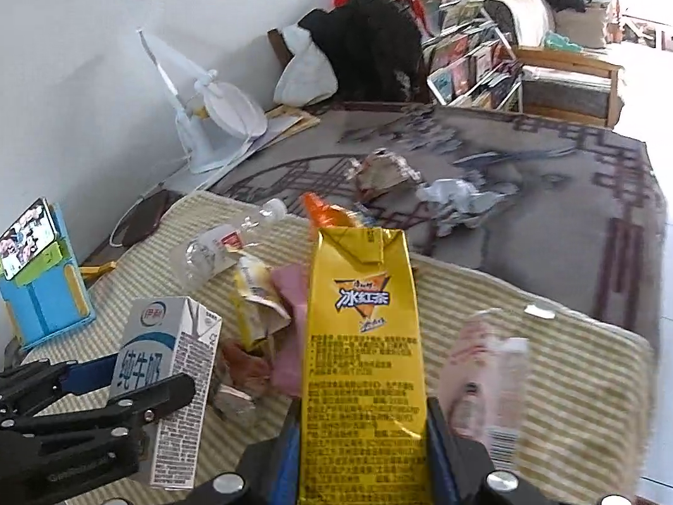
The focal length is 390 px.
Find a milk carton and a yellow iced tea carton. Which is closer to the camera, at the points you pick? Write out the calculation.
Milk carton: pixel (186, 433), depth ≈ 19.3 cm
Yellow iced tea carton: pixel (362, 408), depth ≈ 11.2 cm
Compare the depths: 11.2 < 19.3
Closer: yellow iced tea carton
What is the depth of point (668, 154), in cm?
170.3
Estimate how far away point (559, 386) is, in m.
0.284
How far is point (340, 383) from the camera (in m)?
0.117
